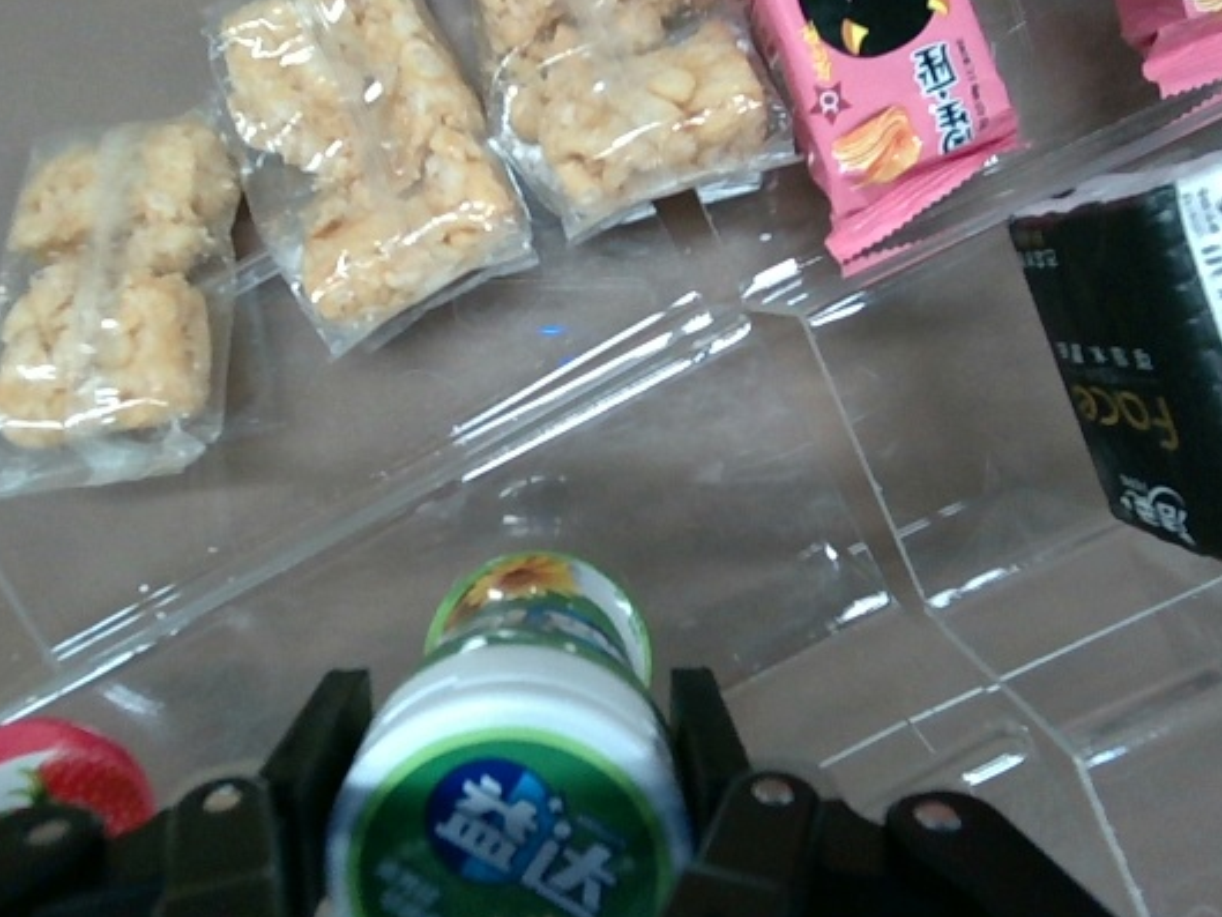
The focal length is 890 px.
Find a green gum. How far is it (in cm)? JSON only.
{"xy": [516, 809], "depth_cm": 11.9}
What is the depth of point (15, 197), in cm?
29.2
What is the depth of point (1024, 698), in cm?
29.6
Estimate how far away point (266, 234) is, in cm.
25.9
